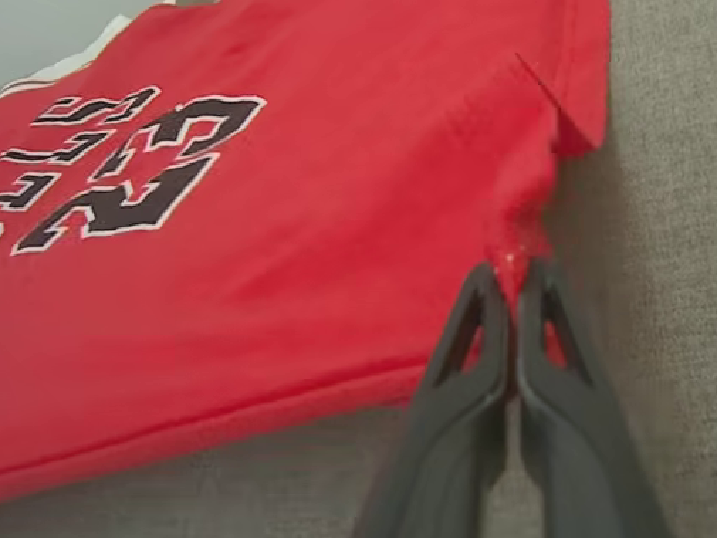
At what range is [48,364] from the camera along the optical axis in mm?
218

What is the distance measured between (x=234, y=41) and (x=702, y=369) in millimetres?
258

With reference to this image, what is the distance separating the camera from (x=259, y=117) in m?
0.27

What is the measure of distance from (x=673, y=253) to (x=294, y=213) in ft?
0.36

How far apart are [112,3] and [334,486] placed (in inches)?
23.64

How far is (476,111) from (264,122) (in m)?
0.10

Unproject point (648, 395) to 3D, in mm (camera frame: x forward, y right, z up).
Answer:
(148, 64, -29)

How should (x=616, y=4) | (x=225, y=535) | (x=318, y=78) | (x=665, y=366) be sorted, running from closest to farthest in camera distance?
(x=665, y=366) < (x=225, y=535) < (x=616, y=4) < (x=318, y=78)

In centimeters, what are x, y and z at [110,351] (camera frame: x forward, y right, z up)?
(21.0, -6.4, -2.1)

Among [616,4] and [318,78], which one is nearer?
[616,4]

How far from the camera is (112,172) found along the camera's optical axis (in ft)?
0.95

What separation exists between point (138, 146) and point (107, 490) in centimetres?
13.1

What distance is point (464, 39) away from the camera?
236 mm

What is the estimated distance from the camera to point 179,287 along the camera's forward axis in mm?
217

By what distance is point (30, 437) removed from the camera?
7.82 inches

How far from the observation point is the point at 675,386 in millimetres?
146

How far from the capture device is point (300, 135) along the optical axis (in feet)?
0.80

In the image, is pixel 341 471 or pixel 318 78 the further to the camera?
pixel 318 78

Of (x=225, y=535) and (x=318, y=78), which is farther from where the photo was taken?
(x=318, y=78)

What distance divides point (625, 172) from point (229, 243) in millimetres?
117

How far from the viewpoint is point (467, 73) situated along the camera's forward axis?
22.0 cm

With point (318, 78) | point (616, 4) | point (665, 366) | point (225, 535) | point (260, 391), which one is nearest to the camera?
point (665, 366)

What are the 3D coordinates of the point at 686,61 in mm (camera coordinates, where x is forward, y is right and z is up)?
(191, 97, 62)
